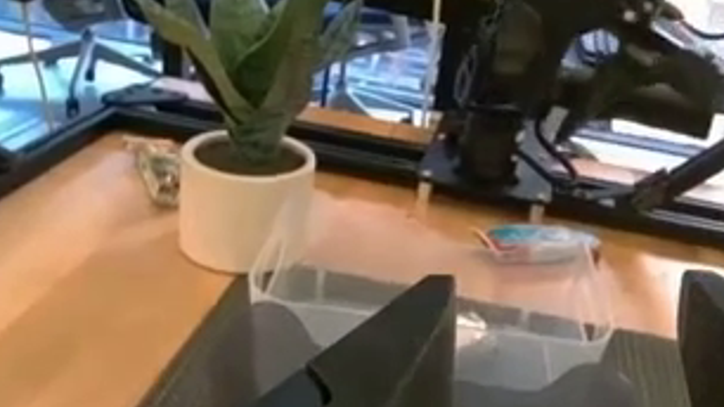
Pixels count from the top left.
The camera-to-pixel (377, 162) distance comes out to thirty inches.
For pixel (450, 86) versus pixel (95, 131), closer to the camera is pixel (95, 131).
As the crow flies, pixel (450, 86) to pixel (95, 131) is nineteen inches.
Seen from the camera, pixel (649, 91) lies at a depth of eighteen inches.
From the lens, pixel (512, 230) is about twenty-six inches away.
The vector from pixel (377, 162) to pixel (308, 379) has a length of twenty-seven inches.
